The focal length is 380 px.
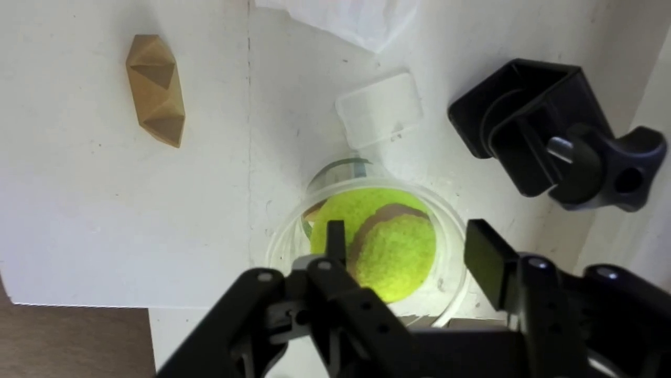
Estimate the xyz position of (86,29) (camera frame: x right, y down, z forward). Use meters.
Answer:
(-0.147, -0.094, 0.224)

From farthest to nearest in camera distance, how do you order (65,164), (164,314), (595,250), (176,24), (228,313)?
(164,314) → (595,250) → (65,164) → (176,24) → (228,313)

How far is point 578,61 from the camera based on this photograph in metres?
0.249

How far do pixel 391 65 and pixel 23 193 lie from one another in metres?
0.261

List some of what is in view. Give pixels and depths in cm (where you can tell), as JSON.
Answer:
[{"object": "cup", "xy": [282, 231]}, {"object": "black clamp", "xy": [550, 131], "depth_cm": 18.7}, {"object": "ball", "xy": [400, 256], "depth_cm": 17.2}]

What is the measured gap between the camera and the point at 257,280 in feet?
0.371

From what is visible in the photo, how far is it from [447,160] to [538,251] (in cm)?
11.4

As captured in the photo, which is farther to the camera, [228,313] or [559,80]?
[559,80]

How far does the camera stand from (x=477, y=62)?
0.803 ft

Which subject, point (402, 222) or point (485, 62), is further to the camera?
point (485, 62)

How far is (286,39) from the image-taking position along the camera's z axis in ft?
0.763

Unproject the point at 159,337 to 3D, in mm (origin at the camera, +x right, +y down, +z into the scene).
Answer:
(-271, 222, 583)

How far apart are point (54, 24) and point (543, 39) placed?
293mm

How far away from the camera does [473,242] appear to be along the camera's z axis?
0.155 m

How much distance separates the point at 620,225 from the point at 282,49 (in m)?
0.268

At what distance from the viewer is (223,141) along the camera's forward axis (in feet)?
0.836

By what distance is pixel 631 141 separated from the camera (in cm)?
14.7

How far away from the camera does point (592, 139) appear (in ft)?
0.472
